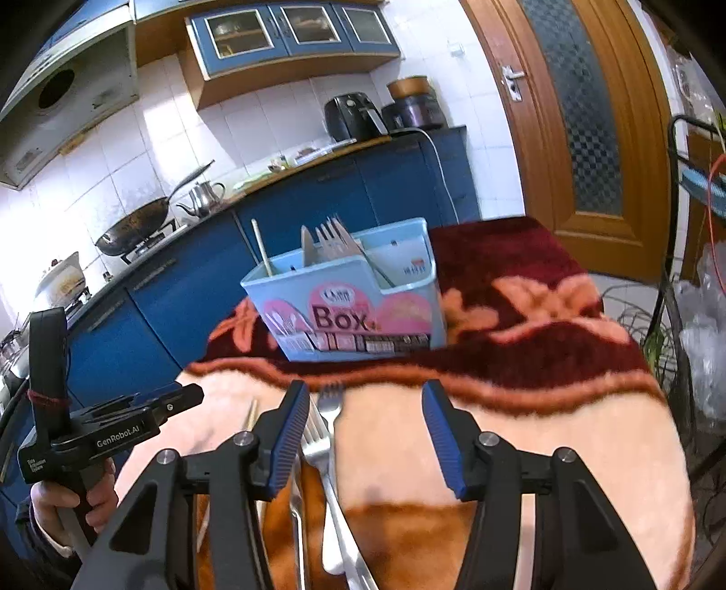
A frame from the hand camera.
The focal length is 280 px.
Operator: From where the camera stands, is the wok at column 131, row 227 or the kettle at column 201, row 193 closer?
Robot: The wok.
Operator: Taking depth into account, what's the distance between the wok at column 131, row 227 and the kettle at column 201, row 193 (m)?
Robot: 0.403 m.
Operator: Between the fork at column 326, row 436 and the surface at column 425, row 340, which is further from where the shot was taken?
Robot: The surface at column 425, row 340.
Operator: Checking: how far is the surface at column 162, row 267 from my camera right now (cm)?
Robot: 59.6 cm.
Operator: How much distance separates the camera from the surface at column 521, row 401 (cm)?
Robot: 17.4 cm.
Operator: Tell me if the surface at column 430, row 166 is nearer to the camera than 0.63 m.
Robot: Nope.
